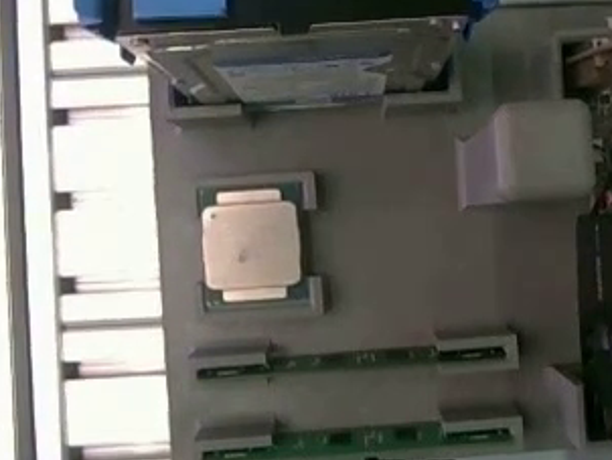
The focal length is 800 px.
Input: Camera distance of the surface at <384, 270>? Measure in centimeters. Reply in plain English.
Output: The z-distance from the camera to the surface at <384, 270> is 37.1cm.
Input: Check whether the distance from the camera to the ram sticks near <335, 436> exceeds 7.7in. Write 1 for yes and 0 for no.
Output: 1
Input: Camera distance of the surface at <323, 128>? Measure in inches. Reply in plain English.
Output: The distance between the lens and the surface at <323, 128> is 14.6in.
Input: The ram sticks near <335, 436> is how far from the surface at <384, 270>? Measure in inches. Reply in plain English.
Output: The real-world distance between the surface at <384, 270> and the ram sticks near <335, 436> is approximately 3.1in.
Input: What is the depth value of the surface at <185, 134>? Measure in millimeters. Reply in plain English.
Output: The depth of the surface at <185, 134> is 377mm.
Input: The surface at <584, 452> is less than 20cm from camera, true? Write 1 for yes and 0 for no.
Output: 0
